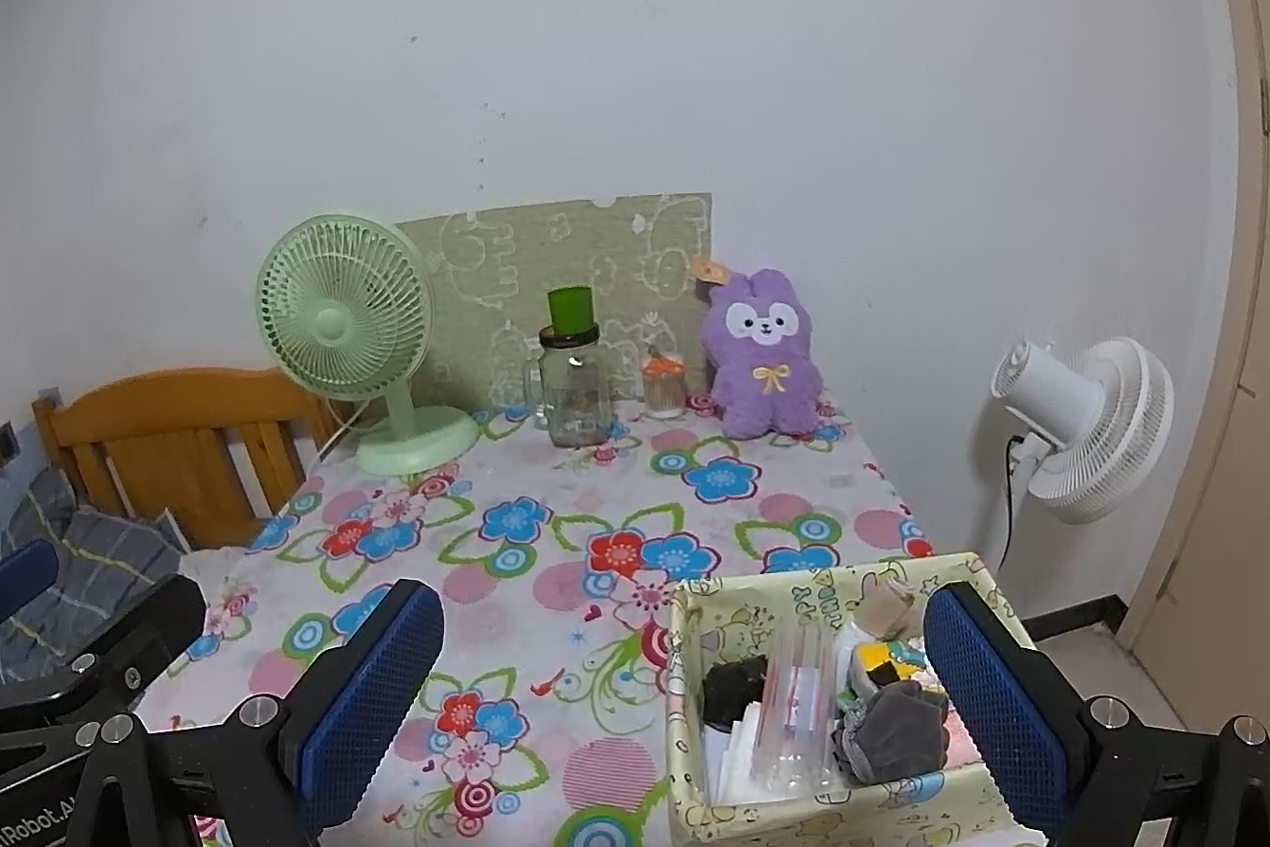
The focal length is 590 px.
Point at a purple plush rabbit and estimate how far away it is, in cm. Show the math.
Location: (765, 358)
Opposite edges: (713, 363), (809, 346)
Size in pixels = sqrt((809 - 713)^2 + (363 - 346)^2) = 97 px
True size: about 12.1 cm
Depth = focal length * true size / size in pixels = 590 * 12.1 / 97 = 73.6 cm
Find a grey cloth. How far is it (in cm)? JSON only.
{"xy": [896, 728], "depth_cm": 22.9}
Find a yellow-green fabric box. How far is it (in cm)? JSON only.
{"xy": [811, 814], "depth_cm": 19.1}
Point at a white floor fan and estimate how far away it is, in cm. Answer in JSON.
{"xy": [1090, 424], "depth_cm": 66.6}
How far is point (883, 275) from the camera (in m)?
0.78
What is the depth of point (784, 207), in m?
0.73
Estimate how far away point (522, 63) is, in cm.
62.8
